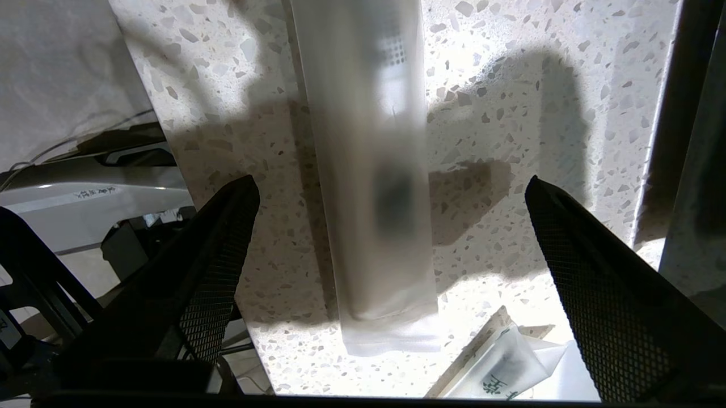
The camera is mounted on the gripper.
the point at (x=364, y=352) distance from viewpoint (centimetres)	16.2
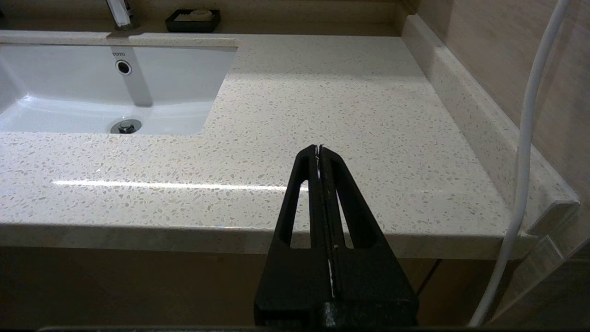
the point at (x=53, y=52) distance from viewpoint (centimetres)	52.0
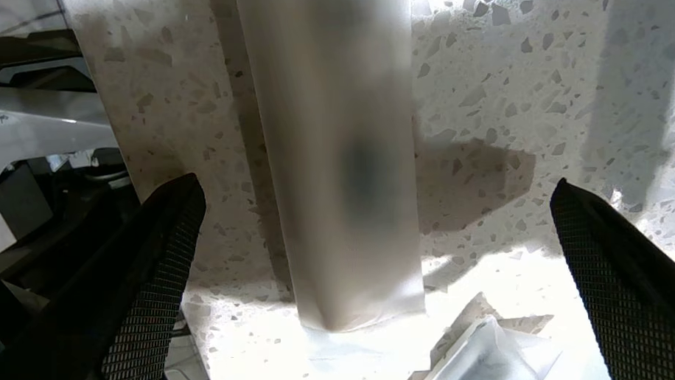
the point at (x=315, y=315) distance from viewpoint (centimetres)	15.5
